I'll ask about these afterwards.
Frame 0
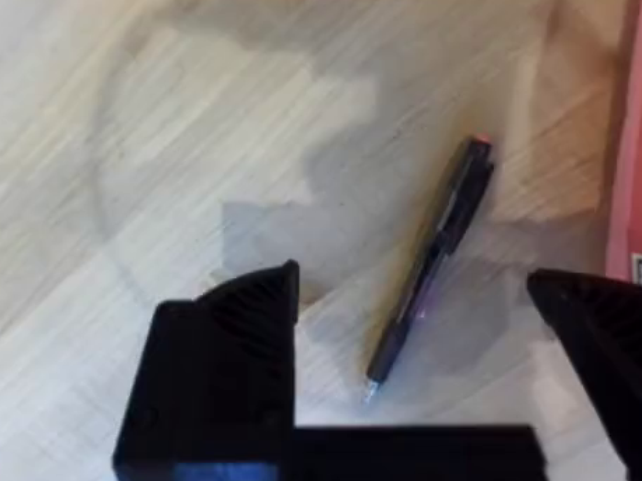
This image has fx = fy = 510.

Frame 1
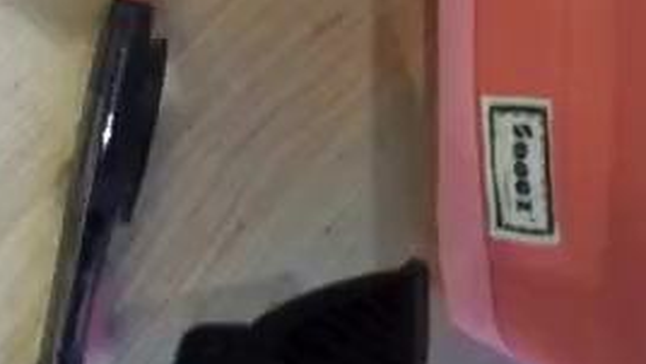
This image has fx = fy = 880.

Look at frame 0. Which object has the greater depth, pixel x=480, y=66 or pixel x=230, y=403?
pixel x=480, y=66

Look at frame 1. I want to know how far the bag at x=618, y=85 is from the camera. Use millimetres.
181 millimetres

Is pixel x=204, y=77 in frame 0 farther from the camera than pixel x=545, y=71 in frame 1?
yes

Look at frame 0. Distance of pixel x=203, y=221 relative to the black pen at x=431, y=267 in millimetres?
113 millimetres

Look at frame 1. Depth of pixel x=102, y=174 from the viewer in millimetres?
223 millimetres

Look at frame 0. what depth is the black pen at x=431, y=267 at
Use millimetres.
246 millimetres

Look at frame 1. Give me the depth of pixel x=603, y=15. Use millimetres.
182 millimetres

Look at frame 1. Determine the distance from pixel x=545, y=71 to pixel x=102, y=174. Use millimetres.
109 millimetres

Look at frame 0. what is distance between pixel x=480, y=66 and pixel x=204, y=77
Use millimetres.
124 millimetres

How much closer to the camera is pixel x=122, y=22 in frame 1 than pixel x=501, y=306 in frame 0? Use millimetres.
38 millimetres

